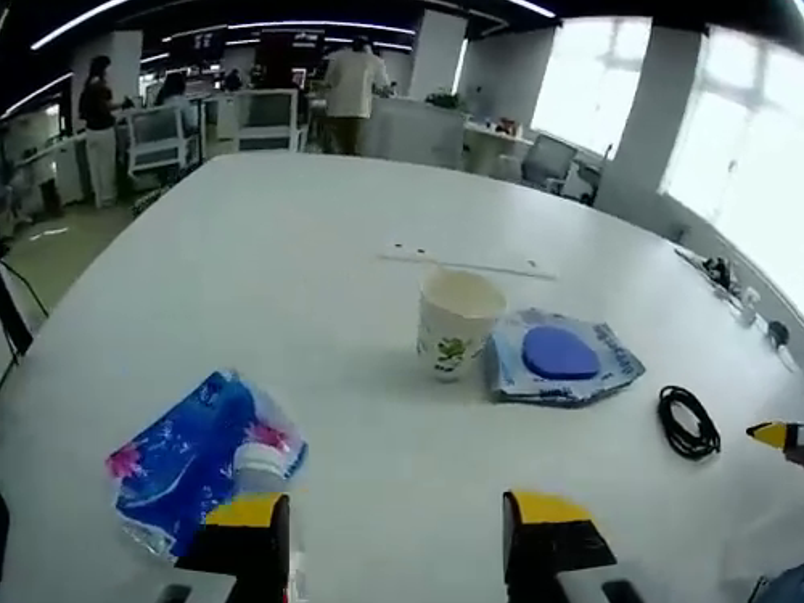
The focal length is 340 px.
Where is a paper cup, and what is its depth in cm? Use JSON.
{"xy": [455, 341], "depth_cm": 26.8}
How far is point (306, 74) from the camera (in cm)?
236.7
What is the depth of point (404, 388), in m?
0.295
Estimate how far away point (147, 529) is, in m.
0.143
